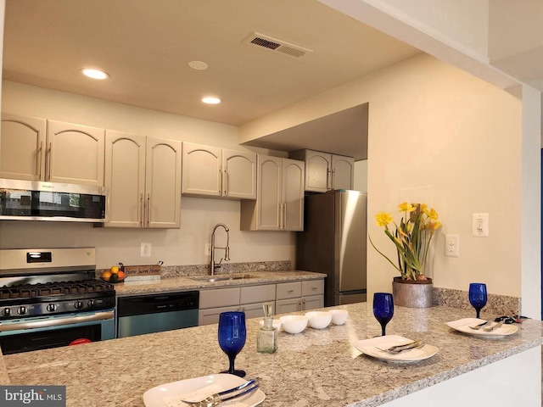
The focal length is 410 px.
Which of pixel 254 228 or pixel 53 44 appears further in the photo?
pixel 254 228

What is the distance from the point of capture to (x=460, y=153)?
2.30m

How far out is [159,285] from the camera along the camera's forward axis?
3158 mm

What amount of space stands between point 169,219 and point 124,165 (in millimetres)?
573

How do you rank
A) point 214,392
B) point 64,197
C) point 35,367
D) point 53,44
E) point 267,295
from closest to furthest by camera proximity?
1. point 214,392
2. point 35,367
3. point 53,44
4. point 64,197
5. point 267,295

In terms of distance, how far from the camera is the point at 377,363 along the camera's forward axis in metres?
1.31

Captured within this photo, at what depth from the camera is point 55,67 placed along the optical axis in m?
2.78

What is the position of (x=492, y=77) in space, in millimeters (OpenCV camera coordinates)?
(1094, -624, 2023)

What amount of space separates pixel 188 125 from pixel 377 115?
6.40ft

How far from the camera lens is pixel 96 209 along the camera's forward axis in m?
3.04

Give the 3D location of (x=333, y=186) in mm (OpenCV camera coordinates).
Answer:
(691, -186, 4590)

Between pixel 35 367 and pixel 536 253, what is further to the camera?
pixel 536 253

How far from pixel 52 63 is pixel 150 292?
1.71 metres

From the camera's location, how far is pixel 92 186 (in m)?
3.05

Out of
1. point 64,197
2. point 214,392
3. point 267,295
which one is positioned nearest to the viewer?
point 214,392

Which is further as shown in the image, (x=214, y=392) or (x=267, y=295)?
(x=267, y=295)

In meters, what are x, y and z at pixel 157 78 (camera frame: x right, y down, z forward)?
(-0.82, -0.90, 2.95)

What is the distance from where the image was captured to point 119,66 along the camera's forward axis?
275 cm

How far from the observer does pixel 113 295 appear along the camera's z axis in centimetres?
283

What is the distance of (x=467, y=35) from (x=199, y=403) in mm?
1843

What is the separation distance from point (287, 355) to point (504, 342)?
87cm

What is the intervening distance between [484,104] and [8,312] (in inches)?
117

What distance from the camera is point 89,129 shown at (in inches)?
122
